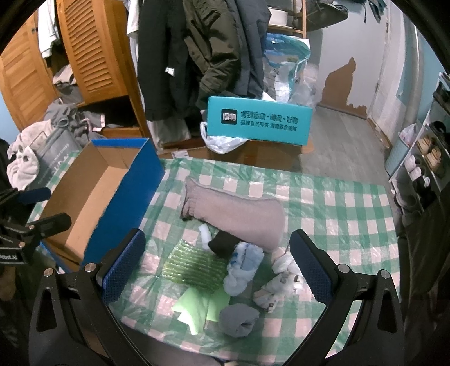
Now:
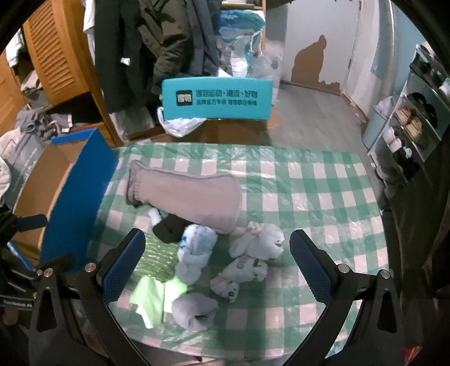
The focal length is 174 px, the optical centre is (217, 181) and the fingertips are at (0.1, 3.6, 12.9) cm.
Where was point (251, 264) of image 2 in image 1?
[292, 279]
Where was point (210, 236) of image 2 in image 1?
[258, 253]
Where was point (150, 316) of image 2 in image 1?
[196, 323]
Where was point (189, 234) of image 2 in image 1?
[240, 251]
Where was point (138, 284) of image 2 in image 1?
[184, 294]
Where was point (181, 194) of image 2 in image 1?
[236, 214]
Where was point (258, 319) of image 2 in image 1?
[289, 328]
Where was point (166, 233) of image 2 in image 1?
[220, 248]
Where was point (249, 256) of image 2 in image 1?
[290, 273]
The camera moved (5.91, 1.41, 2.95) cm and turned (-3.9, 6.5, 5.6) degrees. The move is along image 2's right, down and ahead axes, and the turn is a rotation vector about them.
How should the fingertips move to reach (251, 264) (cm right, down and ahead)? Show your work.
Same point in image 1: (292, 279)
Lens distortion: too large to triangulate
Depth ≈ 21.8 cm
Right of the camera ≈ 4.7 cm
Down from the camera ≈ 11.4 cm
From the fingertips = (right, down, depth) − fingertips = (4.7, 11.4, 21.8) − (0.1, 3.6, 12.9) = (4.6, 7.8, 8.9) cm
Between the fingers? no
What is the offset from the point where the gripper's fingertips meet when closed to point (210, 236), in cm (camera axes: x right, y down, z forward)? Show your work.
Same point in image 1: (258, 253)
Lens distortion: too large to triangulate
Depth ≈ 24.1 cm
Right of the camera ≈ -1.1 cm
Down from the camera ≈ 7.8 cm
From the fingertips = (right, down, depth) − fingertips = (-1.1, 7.8, 24.1) − (0.1, 3.6, 12.9) = (-1.2, 4.2, 11.2) cm
Between the fingers? no
